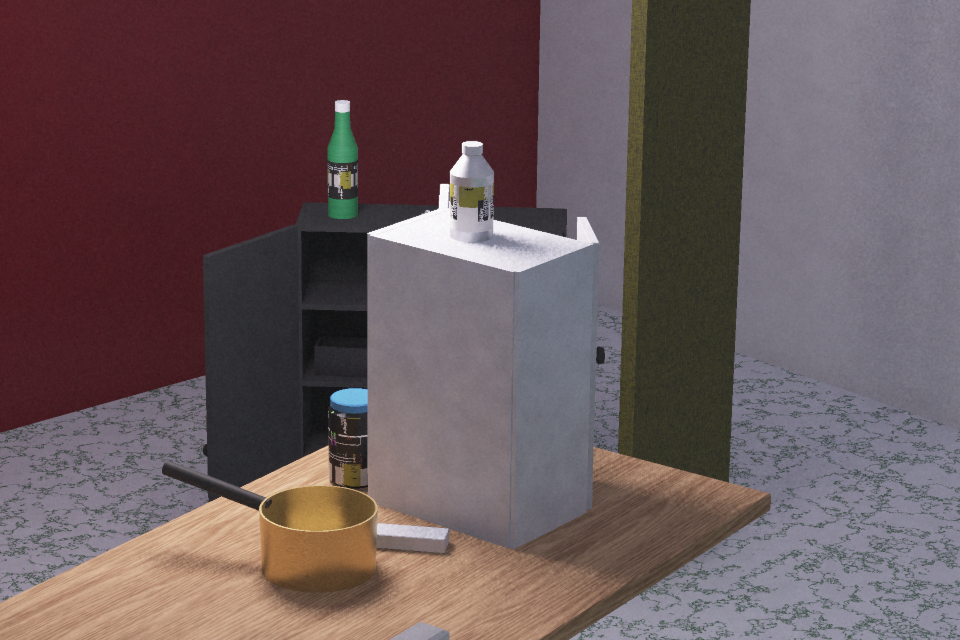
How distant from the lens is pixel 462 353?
3.903 m

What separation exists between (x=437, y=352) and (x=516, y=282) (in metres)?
0.198

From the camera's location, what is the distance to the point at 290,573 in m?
3.787

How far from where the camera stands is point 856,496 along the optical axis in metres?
6.118

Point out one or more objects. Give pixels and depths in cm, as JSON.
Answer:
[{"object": "pot", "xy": [305, 532], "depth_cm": 375.7}, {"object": "bottle", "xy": [471, 196], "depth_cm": 391.1}]

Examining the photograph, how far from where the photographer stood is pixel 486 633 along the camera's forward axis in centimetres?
367.0

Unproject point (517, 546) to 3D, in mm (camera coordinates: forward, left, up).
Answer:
(3946, -55, -334)

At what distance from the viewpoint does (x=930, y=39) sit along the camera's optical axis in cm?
633.7

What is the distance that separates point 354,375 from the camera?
211.79 inches

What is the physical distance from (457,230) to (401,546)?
472 mm

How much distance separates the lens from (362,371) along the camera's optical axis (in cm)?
537.4

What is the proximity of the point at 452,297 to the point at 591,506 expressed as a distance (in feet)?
1.394

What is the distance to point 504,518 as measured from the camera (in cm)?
393.2

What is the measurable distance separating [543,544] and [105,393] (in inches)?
112.34

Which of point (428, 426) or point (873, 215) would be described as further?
point (873, 215)

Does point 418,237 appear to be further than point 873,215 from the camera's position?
No

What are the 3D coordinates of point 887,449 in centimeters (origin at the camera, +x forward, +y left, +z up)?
(639.6, -97.5, -31.0)

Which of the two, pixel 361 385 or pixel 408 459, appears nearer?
pixel 408 459
